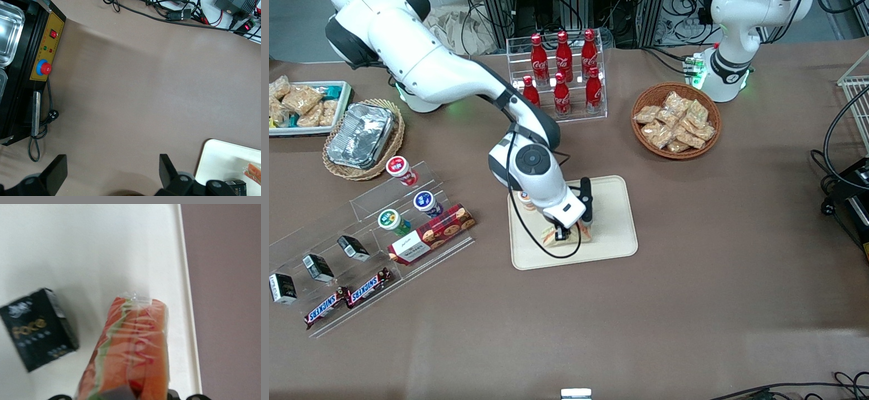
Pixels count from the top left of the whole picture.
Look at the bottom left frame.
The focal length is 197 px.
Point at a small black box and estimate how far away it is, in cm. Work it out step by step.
Location: (37, 328)
Edges: (23, 297), (54, 359)
Span in pixels = √((54 - 23)² + (359 - 297)²) = 69 px
True span ≈ 7.1 cm
Depth = focal length × true span / span in pixels = 197 × 7.1 / 69 = 20.3 cm
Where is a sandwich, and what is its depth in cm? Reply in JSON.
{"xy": [134, 351], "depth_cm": 10.3}
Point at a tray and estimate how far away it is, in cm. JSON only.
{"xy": [87, 245], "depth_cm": 23.3}
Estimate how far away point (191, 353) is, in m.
0.245
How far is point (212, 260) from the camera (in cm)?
25.3
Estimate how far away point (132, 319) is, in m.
0.131
